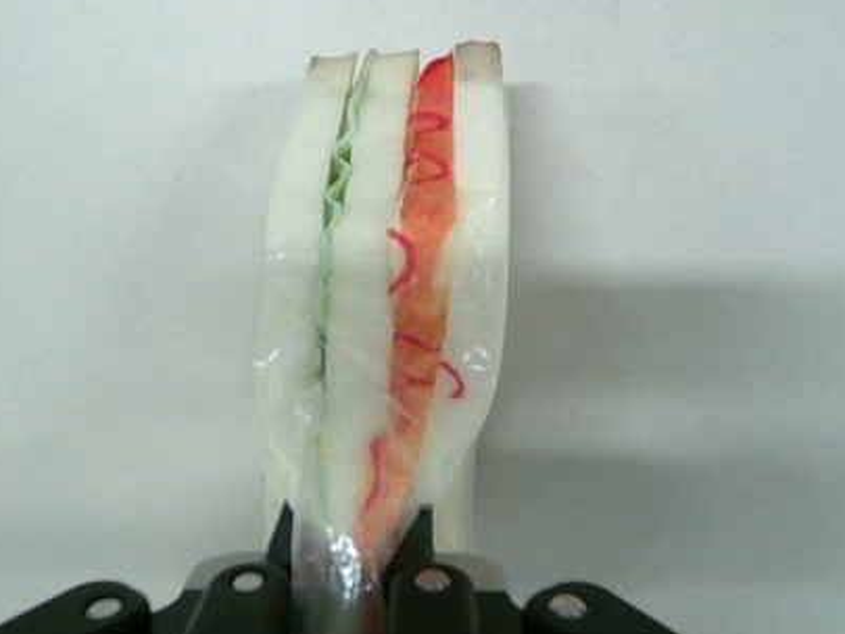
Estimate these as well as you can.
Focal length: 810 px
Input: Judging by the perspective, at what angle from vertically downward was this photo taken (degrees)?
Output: 12
